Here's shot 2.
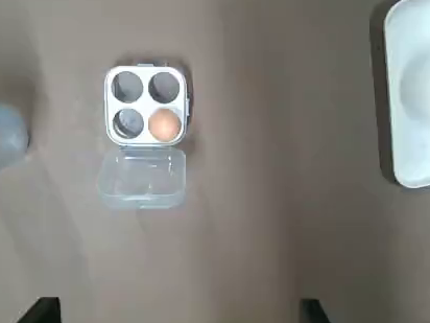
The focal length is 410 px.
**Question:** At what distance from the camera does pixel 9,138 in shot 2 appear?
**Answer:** 49.5 centimeters

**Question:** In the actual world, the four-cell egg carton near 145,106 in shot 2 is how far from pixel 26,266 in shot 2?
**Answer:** 30.2 centimeters

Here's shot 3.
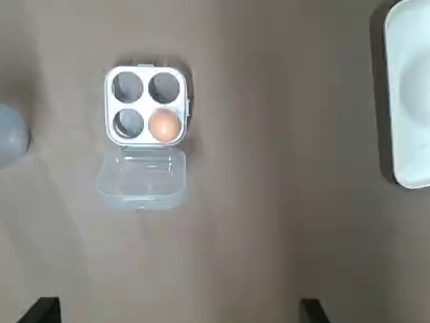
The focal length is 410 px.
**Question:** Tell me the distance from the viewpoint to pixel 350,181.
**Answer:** 60.1 centimeters

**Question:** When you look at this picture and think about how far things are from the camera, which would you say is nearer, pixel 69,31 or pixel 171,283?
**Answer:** pixel 69,31

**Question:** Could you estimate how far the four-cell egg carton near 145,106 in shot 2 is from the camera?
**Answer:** 52.6 centimeters

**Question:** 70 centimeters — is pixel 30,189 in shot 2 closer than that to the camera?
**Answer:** yes

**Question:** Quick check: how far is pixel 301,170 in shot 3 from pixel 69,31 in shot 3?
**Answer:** 36.9 centimeters

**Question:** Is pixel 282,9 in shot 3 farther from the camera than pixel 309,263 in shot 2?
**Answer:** no

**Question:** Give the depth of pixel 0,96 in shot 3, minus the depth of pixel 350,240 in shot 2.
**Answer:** -9.0 centimeters

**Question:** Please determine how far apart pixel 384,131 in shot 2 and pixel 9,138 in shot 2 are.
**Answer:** 50.7 centimeters

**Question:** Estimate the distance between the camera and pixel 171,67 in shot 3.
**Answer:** 54.3 centimeters

